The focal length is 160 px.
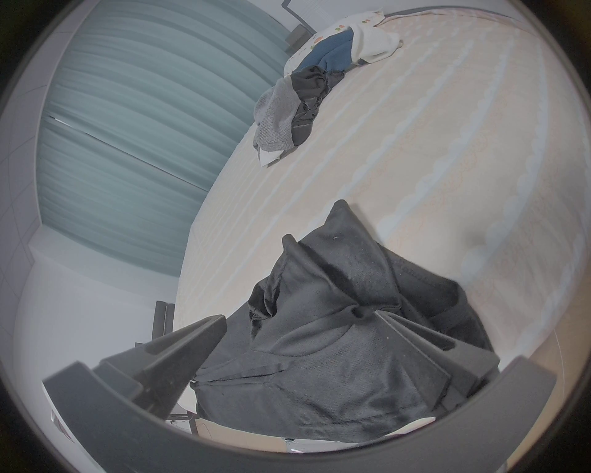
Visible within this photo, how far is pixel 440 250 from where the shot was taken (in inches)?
3.99

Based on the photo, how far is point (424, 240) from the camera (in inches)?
4.48

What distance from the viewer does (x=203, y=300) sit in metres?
0.473

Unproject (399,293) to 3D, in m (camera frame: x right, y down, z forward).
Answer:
(0.084, 0.046, 0.111)

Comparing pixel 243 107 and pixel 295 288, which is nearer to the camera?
pixel 295 288

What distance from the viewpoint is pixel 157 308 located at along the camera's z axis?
1.636 metres

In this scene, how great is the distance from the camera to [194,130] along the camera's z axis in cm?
107.0

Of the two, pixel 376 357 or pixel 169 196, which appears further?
pixel 169 196

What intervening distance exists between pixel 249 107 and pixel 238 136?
0.270 meters

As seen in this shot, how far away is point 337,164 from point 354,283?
17.2 cm

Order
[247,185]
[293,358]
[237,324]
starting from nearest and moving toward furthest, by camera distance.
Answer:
[293,358] < [237,324] < [247,185]

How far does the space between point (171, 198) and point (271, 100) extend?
168.8cm

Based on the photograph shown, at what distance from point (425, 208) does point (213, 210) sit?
3.039ft

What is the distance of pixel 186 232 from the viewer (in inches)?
69.36

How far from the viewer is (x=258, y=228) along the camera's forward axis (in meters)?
0.331

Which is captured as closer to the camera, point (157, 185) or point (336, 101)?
point (336, 101)

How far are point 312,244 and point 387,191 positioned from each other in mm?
103

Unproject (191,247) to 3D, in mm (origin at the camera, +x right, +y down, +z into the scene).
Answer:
(-773, 77, 1056)

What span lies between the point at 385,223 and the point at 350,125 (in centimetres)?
19.7

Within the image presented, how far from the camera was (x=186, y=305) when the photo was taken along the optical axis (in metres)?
0.659

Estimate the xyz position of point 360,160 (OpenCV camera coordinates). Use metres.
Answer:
(0.088, -0.103, 0.194)

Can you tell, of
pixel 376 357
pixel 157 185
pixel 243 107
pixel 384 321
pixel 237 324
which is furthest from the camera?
pixel 157 185

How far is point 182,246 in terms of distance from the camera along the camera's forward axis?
189.6 centimetres
